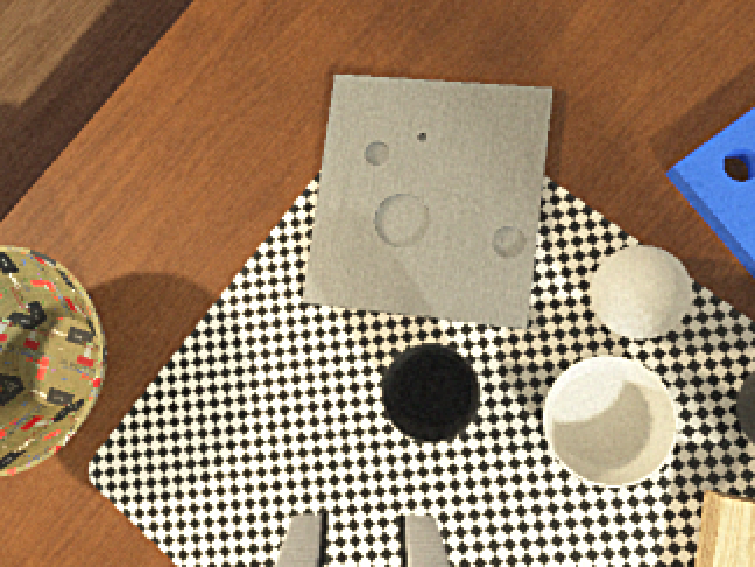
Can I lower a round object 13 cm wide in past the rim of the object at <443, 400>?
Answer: no
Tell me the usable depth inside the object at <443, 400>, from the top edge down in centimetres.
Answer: approx. 8 cm
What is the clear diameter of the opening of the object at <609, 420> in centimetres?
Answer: approx. 9 cm
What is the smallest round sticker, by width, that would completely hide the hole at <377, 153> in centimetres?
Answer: approx. 2 cm
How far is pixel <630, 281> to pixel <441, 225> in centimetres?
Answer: approx. 15 cm
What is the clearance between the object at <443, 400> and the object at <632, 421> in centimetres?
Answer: approx. 5 cm
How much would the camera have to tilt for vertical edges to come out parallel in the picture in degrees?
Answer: approx. 79°
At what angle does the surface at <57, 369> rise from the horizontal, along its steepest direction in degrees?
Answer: approx. 0°
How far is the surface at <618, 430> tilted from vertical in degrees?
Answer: approx. 90°
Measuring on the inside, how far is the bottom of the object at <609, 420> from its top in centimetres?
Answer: approx. 3 cm
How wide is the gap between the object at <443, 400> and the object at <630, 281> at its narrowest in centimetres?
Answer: approx. 10 cm
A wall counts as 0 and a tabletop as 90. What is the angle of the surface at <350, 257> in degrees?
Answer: approx. 90°
